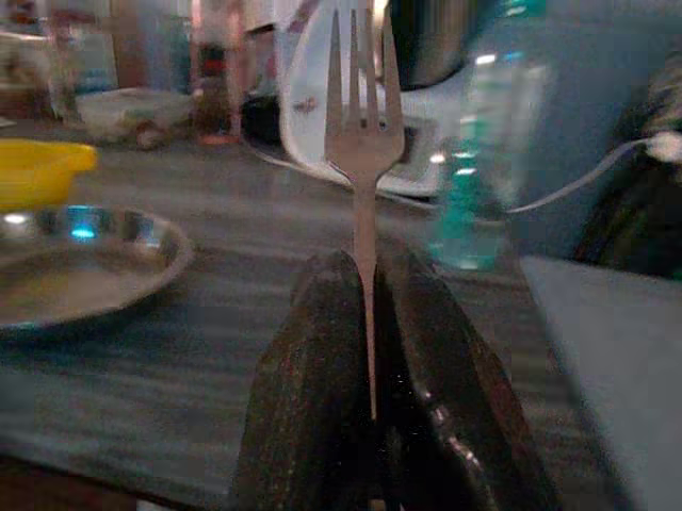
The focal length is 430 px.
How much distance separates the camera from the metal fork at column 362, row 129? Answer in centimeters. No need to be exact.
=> 13
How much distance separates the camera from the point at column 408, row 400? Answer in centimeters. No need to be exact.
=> 6
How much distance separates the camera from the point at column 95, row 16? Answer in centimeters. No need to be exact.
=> 61
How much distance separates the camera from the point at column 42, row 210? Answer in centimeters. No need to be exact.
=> 32
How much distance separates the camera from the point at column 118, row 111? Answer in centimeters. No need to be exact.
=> 56
